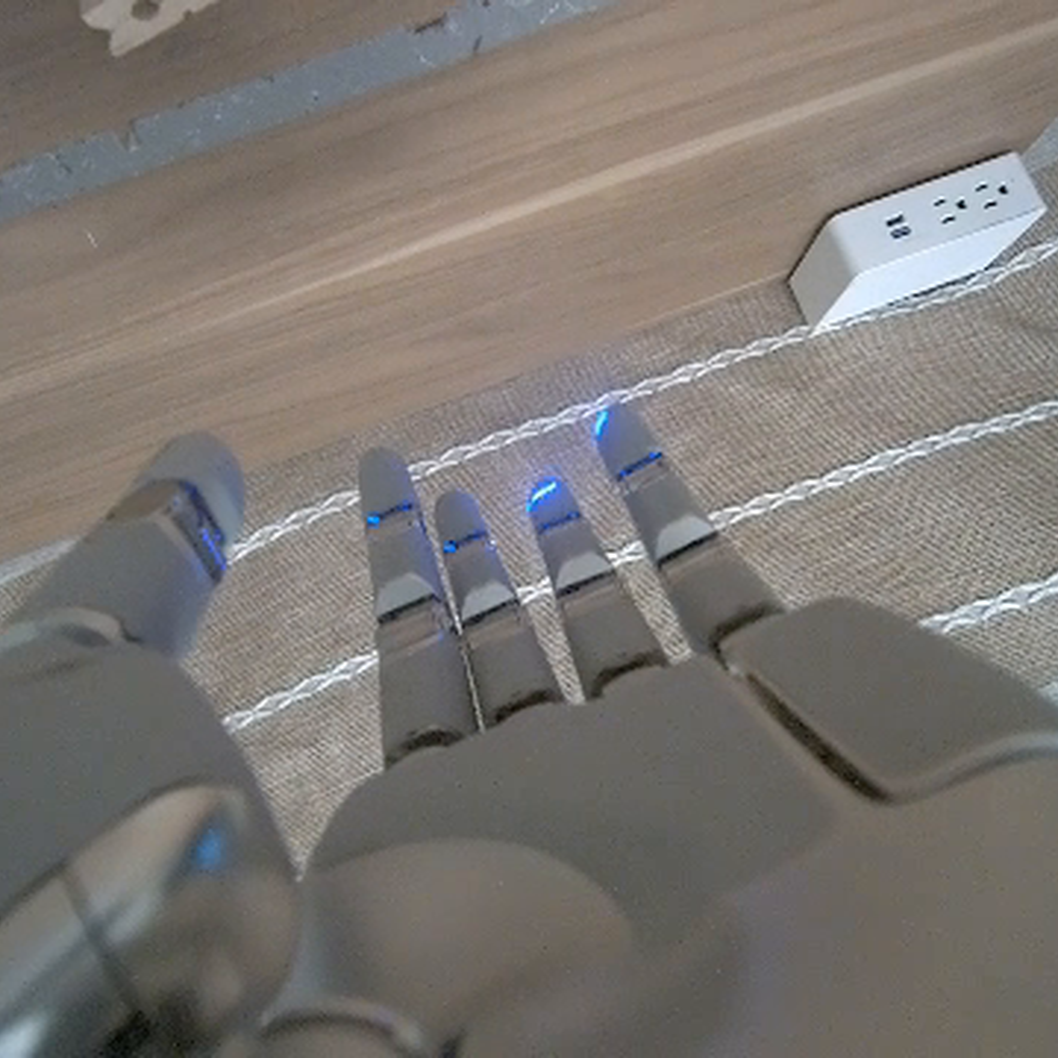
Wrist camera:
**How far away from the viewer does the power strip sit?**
0.456 m

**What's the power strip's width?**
0.072 m

